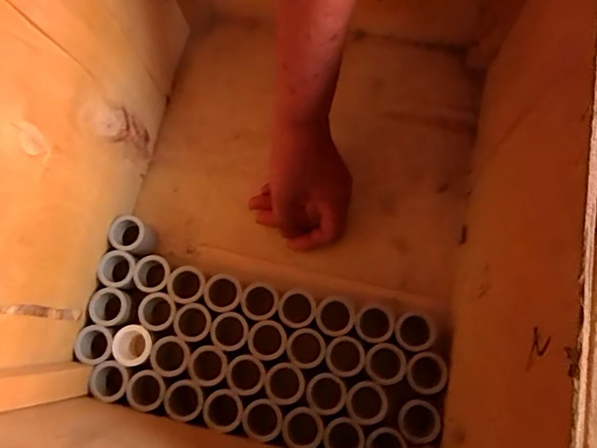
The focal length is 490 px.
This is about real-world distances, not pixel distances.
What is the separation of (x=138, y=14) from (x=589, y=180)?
1.198ft

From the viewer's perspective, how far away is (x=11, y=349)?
0.338 m

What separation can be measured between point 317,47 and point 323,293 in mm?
216

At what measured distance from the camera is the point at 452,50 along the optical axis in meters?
0.490

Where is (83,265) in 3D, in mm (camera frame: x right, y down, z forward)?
(-178, 34, 412)

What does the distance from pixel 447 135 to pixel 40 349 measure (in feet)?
1.300

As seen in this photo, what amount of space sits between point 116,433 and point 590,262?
295mm

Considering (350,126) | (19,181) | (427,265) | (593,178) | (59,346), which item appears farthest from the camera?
(350,126)

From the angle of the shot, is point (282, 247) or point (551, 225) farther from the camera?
point (282, 247)

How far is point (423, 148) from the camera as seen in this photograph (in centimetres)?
46.7

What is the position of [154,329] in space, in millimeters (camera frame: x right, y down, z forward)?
(-120, 88, 412)

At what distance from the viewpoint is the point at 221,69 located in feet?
1.665

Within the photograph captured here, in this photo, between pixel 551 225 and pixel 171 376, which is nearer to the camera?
pixel 551 225

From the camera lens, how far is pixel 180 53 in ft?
1.665

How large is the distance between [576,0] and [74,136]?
1.098 ft

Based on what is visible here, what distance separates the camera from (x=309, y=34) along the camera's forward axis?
1.054 feet

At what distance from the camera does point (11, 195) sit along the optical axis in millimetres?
305

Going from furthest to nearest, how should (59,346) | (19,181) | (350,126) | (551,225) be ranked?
(350,126), (59,346), (19,181), (551,225)

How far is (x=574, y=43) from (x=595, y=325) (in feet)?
0.475

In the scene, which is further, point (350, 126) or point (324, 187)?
point (350, 126)

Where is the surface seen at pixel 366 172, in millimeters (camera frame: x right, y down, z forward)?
(66, -51, 480)

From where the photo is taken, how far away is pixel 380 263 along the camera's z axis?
0.452 metres

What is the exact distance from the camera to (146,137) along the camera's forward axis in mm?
474
